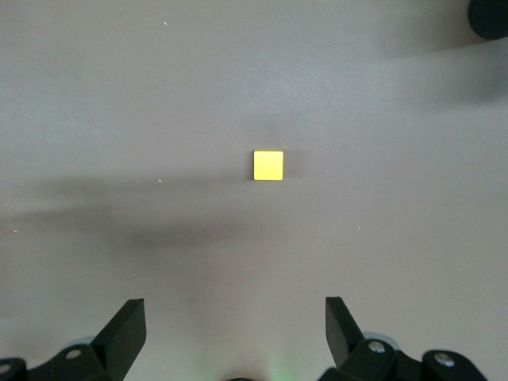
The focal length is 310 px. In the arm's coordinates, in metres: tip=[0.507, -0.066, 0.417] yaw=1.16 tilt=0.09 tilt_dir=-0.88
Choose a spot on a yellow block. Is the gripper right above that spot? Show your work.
Yellow block: pixel (268, 162)
Going straight down, the gripper lands at: (256, 180)
Gap right in the image ≈ 0.022 m
Gap up in the image ≈ 0.038 m
Image right, in the arm's axes = (cos(yaw), sin(yaw)) = (cos(1.16), sin(1.16)) = (0.399, 0.917)
Image up, in the arm's axes = (-sin(yaw), cos(yaw)) = (-0.917, 0.399)
Move = gap right * image right + gap up * image up = 0.022 * (0.399, 0.917) + 0.038 * (-0.917, 0.399) = (-0.026, 0.035) m
Goal = tip + move = (0.507, -0.066) + (-0.026, 0.035) = (0.481, -0.031) m
Distance to move = sqrt((-0.026)^2 + 0.035^2) = 0.044 m
Lined up (within 0.02 m)? 0.044 >= 0.02, so no
